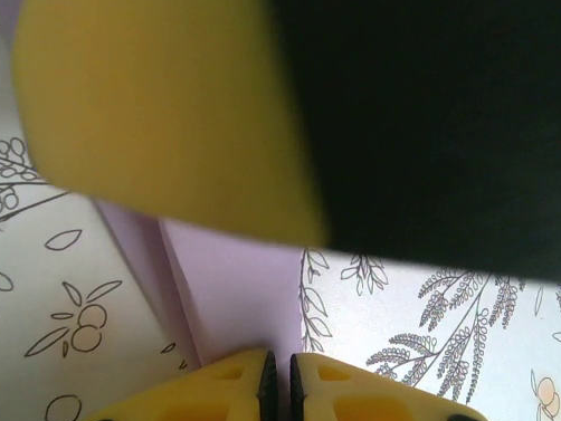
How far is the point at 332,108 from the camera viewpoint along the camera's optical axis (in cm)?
2.4

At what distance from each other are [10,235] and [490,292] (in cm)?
13.3

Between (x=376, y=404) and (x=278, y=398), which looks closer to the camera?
(x=376, y=404)

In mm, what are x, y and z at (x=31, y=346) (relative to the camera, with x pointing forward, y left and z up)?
(76, 44, -24)

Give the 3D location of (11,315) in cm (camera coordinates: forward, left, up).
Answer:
(7.5, 4.7, -1.8)

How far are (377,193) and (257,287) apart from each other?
75 mm

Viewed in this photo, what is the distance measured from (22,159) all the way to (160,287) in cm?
3.5

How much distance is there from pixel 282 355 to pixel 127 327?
3.4 centimetres

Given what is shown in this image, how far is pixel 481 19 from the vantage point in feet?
0.075

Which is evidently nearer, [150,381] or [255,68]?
[255,68]

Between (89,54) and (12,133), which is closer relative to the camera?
(89,54)

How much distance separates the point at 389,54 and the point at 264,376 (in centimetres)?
6.9

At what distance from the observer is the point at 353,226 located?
0.024 m

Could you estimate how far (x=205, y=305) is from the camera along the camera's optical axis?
0.293 ft

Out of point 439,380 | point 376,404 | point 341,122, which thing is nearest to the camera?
point 341,122

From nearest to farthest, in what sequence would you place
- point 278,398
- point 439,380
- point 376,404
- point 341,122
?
point 341,122 < point 376,404 < point 278,398 < point 439,380

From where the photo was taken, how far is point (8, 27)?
80mm

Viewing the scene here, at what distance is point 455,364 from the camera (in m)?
0.126

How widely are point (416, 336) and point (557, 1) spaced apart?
111 millimetres

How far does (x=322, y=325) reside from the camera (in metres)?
0.106

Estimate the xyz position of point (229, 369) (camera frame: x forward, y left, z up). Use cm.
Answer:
(8.1, 1.0, -3.0)

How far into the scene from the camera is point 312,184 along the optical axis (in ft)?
0.080

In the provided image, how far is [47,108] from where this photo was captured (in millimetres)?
42
